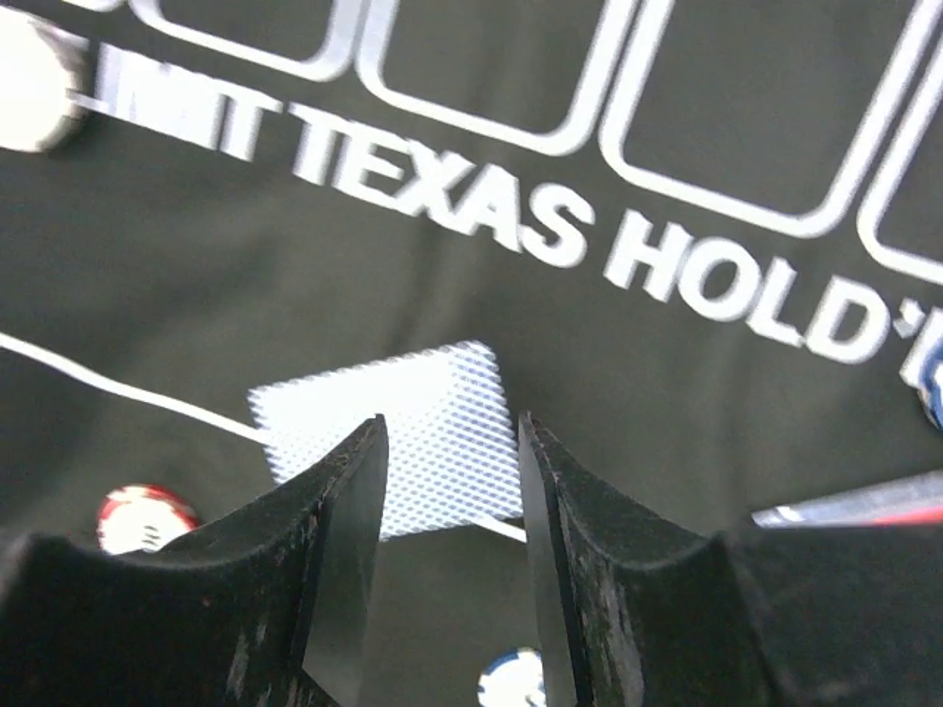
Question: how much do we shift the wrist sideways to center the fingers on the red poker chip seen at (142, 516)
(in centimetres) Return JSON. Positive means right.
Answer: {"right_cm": -12.3}

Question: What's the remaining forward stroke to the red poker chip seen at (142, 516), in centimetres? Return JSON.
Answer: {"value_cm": 1.5}

